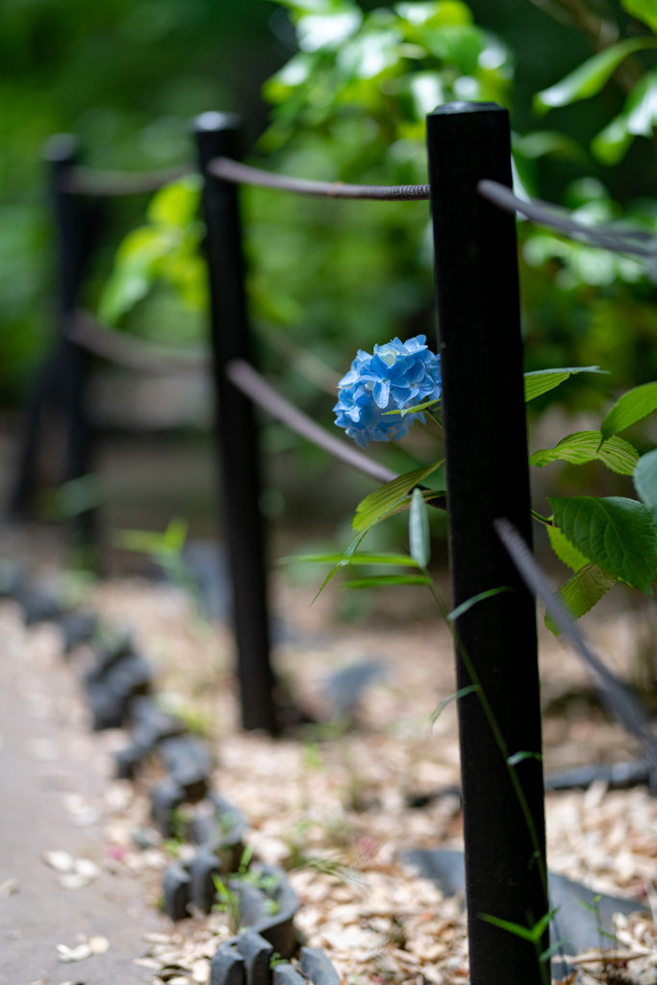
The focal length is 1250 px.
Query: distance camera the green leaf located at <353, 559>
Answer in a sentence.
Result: Looking through the camera, the green leaf located at <353, 559> is about 44.4 inches away.
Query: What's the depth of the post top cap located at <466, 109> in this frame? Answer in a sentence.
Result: The post top cap located at <466, 109> has a depth from the camera of 41.4 inches.
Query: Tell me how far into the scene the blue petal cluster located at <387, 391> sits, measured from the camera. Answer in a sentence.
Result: By my estimate, the blue petal cluster located at <387, 391> is 44.3 inches from the camera.
